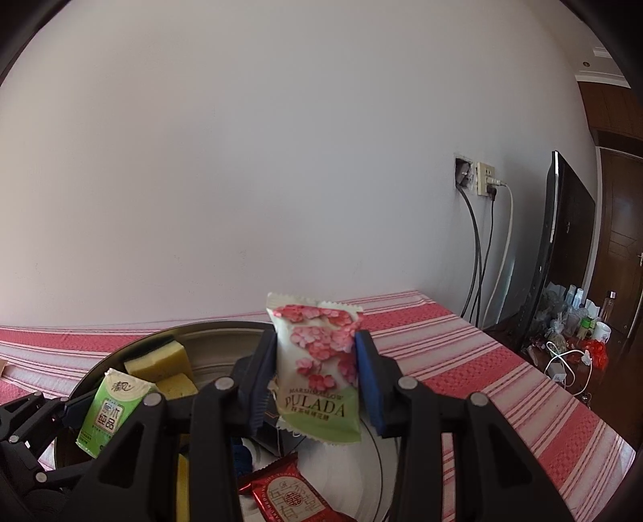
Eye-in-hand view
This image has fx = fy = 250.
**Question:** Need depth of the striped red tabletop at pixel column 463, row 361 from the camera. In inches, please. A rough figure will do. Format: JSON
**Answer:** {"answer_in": 11}

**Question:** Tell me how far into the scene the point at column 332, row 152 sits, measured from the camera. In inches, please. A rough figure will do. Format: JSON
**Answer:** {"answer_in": 15}

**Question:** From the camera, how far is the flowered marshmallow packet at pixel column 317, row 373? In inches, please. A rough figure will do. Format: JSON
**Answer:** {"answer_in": 4}

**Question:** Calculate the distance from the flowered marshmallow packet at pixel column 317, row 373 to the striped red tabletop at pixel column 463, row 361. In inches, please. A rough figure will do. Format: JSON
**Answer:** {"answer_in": 11}

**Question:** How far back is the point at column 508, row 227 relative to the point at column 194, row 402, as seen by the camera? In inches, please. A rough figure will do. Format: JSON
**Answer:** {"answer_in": 21}

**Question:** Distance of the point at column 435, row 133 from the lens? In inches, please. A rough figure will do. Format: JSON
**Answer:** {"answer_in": 16}

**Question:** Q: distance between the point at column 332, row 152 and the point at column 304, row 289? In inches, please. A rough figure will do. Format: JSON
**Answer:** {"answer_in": 9}

